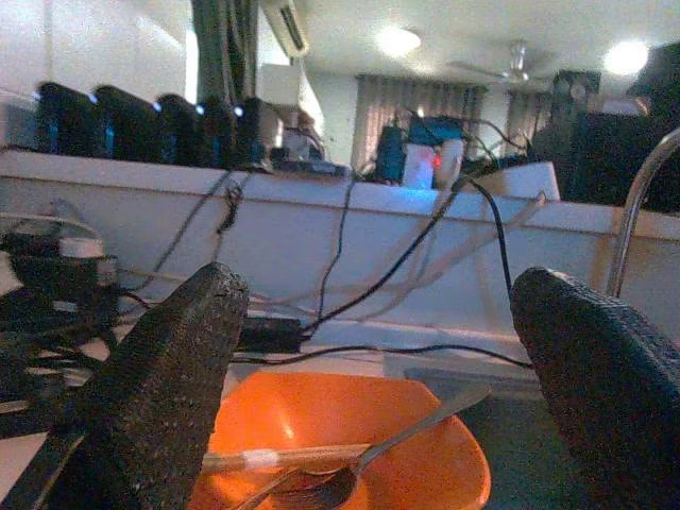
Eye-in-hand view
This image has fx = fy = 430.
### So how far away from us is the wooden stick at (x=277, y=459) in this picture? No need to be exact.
It's roughly 27 cm from the lens.

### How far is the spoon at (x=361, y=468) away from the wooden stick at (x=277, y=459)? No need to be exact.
About 7 cm, straight-line.

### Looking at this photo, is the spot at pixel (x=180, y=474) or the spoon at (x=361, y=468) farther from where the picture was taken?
That would be the spoon at (x=361, y=468).

